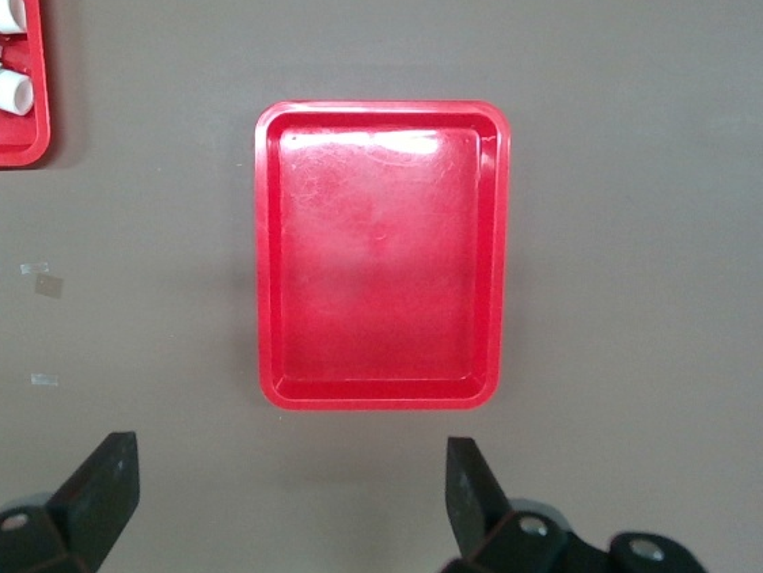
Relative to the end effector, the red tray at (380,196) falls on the right.
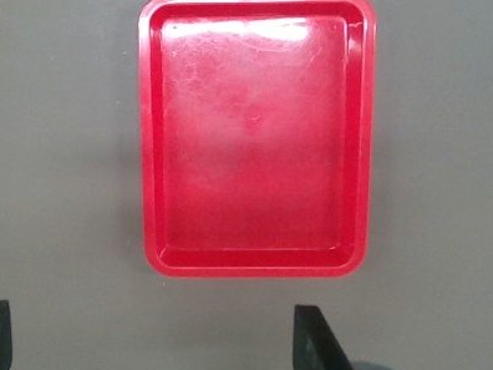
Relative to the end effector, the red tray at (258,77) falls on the right.
